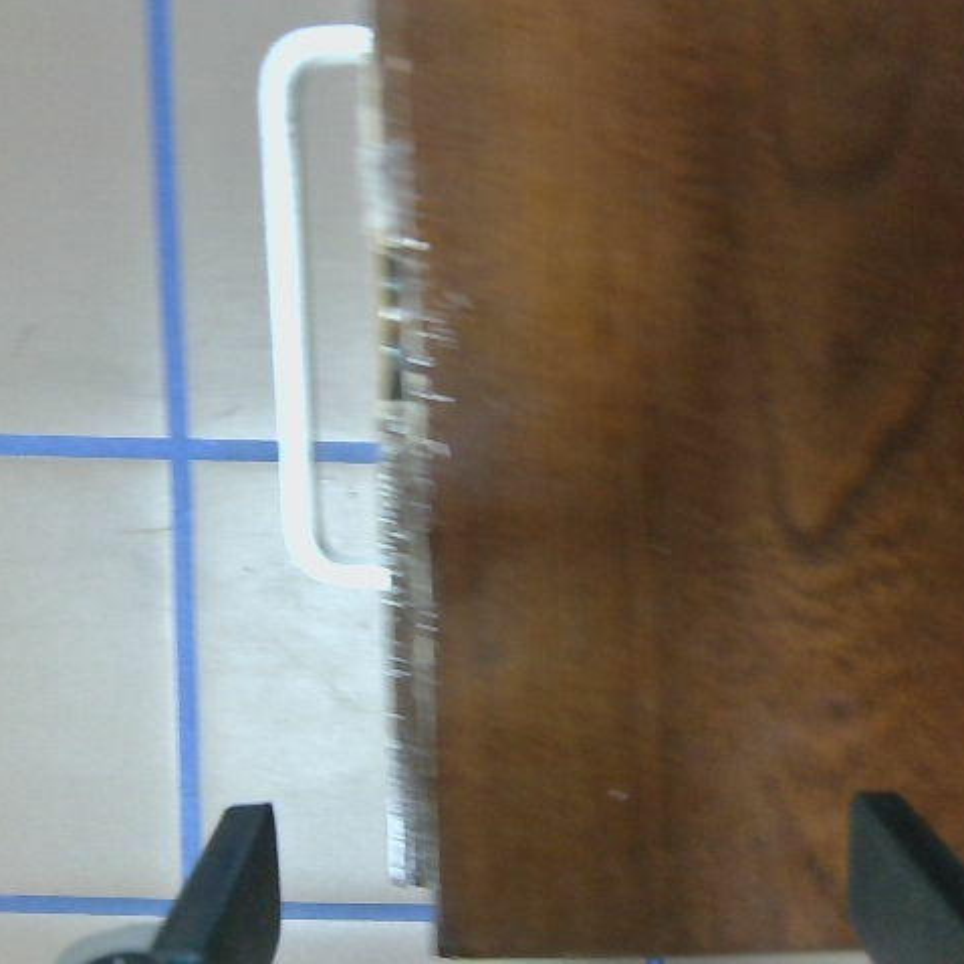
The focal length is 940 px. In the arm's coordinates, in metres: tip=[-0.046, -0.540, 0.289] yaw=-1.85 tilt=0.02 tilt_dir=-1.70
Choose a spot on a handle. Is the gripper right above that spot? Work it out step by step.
Handle: pixel (341, 45)
Going straight down, the gripper lands at: (526, 668)
Error right in the picture: about -0.068 m
Error up in the picture: about 0.225 m
Picture right, in the arm's axes = (cos(yaw), sin(yaw)) = (cos(-1.85), sin(-1.85)) = (-0.276, -0.961)
Picture up, in the arm's axes = (-sin(yaw), cos(yaw)) = (0.961, -0.276)
Move = error right * picture right + error up * picture up = -0.068 * (-0.276, -0.961) + 0.225 * (0.961, -0.276) = (0.235, 0.003) m
New position = tip + move = (-0.046, -0.540) + (0.235, 0.003) = (0.189, -0.537) m
Length of the move = sqrt(0.235^2 + 0.003^2) = 0.235 m
Lined up (within 0.02 m)? 0.235 >= 0.02, so no
